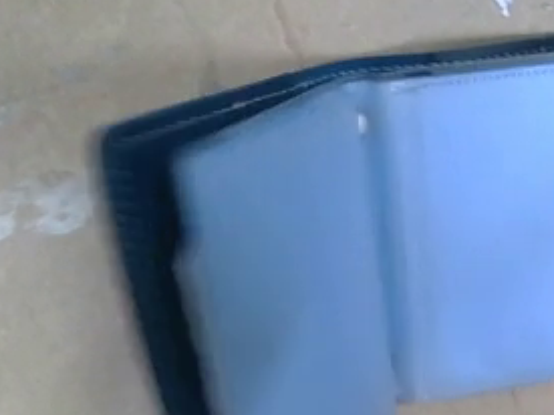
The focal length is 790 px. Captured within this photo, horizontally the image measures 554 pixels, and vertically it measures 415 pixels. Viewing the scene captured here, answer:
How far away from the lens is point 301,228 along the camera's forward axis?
194 mm

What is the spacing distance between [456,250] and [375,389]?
0.148 ft

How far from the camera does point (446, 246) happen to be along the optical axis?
211mm

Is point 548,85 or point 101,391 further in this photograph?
point 101,391

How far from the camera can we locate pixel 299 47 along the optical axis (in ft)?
0.672

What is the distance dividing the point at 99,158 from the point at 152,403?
0.229 feet

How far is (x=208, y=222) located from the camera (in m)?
0.177

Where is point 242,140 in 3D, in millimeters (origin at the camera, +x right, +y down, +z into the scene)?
(-7, -15, 184)

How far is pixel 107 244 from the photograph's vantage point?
8.22 inches

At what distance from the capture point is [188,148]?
18.1 centimetres

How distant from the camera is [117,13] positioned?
0.195 m

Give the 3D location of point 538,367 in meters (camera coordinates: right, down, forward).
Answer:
(0.076, 0.047, 0.218)

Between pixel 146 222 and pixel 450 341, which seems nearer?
pixel 146 222

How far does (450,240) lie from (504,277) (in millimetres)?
19

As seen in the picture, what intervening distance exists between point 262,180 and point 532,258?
0.264ft

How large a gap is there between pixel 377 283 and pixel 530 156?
53 mm

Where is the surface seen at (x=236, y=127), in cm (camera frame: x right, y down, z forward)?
(-0.8, -1.8, 18.7)

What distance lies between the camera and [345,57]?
207 millimetres

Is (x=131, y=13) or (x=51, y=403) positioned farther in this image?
(x=51, y=403)

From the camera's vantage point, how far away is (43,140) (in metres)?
0.199

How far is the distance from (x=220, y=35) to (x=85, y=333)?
0.084 metres
